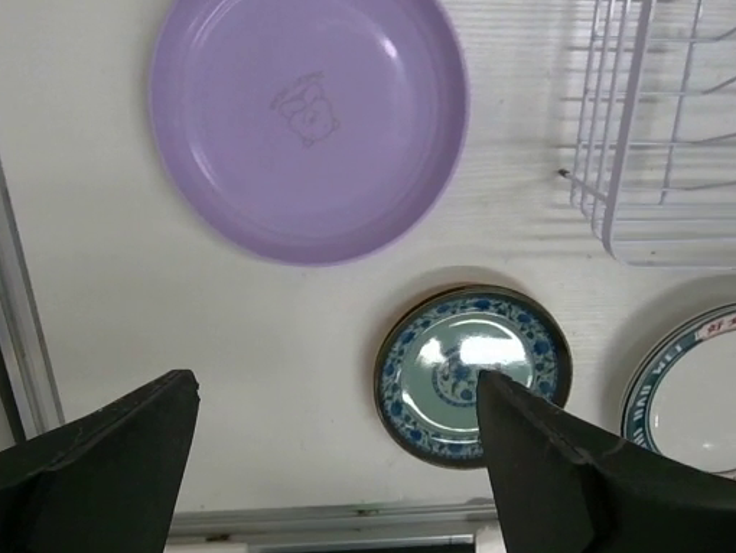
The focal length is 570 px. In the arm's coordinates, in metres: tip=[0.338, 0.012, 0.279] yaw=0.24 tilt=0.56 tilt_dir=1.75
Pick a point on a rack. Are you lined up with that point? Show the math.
Rack: at (691, 171)
Spot straight below the gripper: (333, 222)
Gap right in the image ≈ 0.255 m
Gap up in the image ≈ 0.033 m
Image right, in the arm's axes = (cos(yaw), sin(yaw)) = (cos(0.24), sin(0.24)) = (0.971, 0.238)
Image up, in the arm's axes = (-sin(yaw), cos(yaw)) = (-0.238, 0.971)
Move = gap right * image right + gap up * image up = 0.255 * (0.971, 0.238) + 0.033 * (-0.238, 0.971) = (0.240, 0.093) m
Goal = tip + move = (0.338, 0.012) + (0.240, 0.093) = (0.578, 0.105) m
Length of the move = sqrt(0.240^2 + 0.093^2) = 0.257 m
Lined up (within 0.02 m)? 0.257 >= 0.02, so no
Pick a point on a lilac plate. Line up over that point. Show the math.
Lilac plate: at (310, 101)
Spot straight below the gripper: (333, 222)
Gap right in the image ≈ -0.012 m
Gap up in the image ≈ 0.080 m
Image right, in the arm's axes = (cos(yaw), sin(yaw)) = (cos(0.24), sin(0.24)) = (0.971, 0.238)
Image up, in the arm's axes = (-sin(yaw), cos(yaw)) = (-0.238, 0.971)
Move = gap right * image right + gap up * image up = -0.012 * (0.971, 0.238) + 0.080 * (-0.238, 0.971) = (-0.031, 0.075) m
Goal = tip + move = (0.338, 0.012) + (-0.031, 0.075) = (0.307, 0.087) m
Length of the move = sqrt((-0.031)^2 + 0.075^2) = 0.081 m
Lined up before moving (within 0.02 m)? 0.081 >= 0.02, so no
